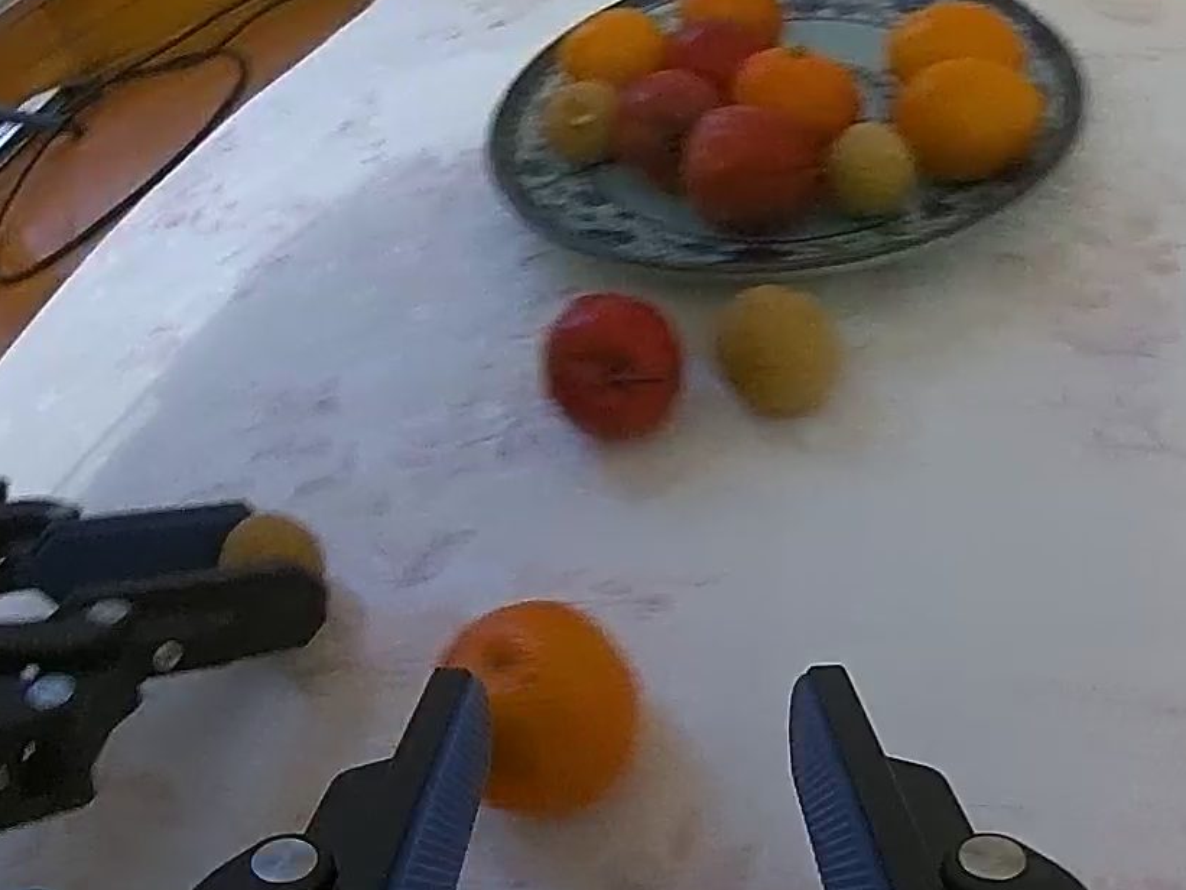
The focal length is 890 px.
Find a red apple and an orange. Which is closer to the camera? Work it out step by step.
Red apple: at (614, 356), depth ≈ 17.9 cm
Orange: at (551, 668), depth ≈ 13.3 cm
Compare the depths: 13.3 < 17.9
Closer: orange
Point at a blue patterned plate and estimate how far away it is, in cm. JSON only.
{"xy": [840, 3], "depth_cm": 28.1}
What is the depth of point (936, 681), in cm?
14.9
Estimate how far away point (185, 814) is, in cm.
16.5
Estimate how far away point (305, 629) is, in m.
0.168
